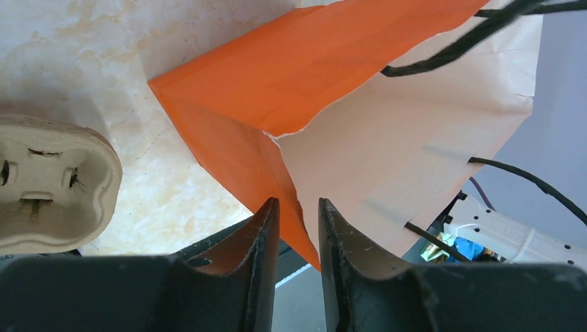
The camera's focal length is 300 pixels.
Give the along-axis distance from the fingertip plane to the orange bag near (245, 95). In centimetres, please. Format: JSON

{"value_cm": 4.7}

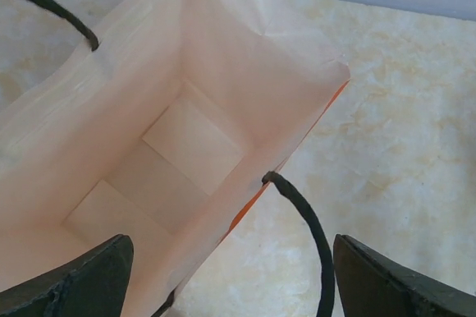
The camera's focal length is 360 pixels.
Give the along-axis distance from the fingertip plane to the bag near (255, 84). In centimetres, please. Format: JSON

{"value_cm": 15.3}

